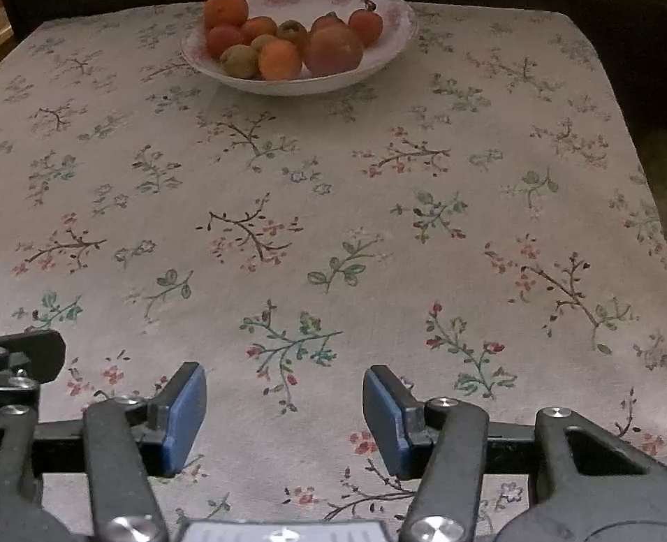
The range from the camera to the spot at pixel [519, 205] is 28.0 centimeters.
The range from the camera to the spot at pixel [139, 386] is 22.1 centimeters.
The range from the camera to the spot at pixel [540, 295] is 24.2 centimeters.
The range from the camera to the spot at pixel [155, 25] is 45.2 centimeters.
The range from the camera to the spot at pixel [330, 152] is 31.4 centimeters.
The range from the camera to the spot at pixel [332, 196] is 29.2 centimeters.
